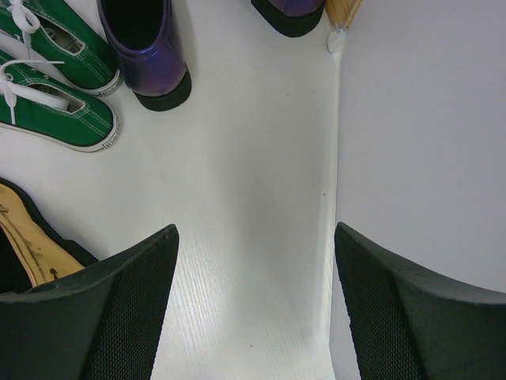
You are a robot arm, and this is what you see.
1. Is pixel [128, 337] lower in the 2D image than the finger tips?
Yep.
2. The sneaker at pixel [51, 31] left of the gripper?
Yep.
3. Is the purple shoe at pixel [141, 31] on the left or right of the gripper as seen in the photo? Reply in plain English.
With the gripper as reference, the purple shoe at pixel [141, 31] sits to the left.
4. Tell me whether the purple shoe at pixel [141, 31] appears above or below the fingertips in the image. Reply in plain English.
In the image, the purple shoe at pixel [141, 31] is above the fingertips.
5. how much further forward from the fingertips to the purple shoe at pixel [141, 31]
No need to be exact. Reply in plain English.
The forward distance from the fingertips along the gripper's axis to the purple shoe at pixel [141, 31] is 10 in.
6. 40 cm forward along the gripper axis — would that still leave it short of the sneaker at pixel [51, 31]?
Nope.
